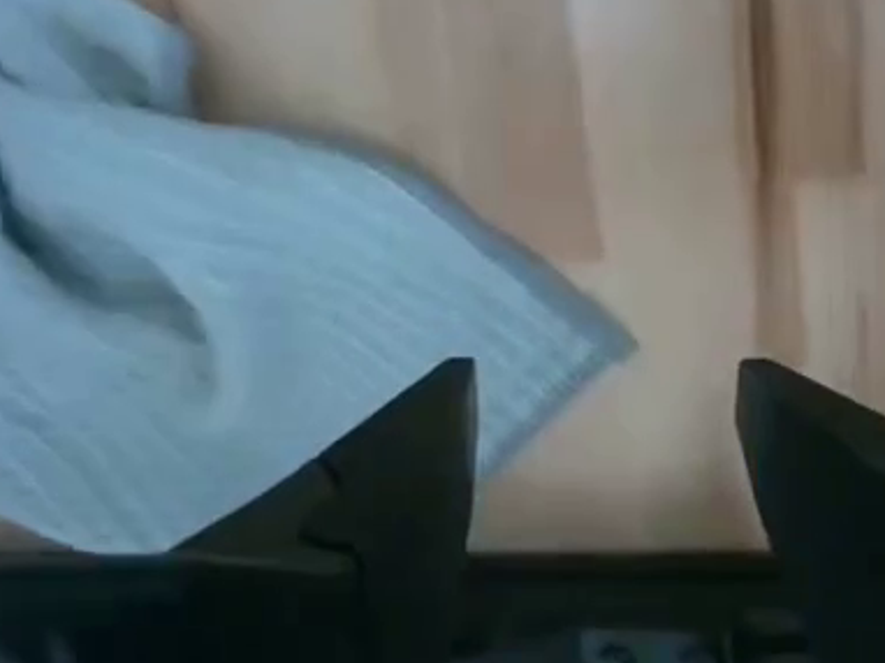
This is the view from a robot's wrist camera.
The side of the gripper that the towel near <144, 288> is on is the left.
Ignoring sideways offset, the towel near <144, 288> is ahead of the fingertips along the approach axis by 0.06 m.
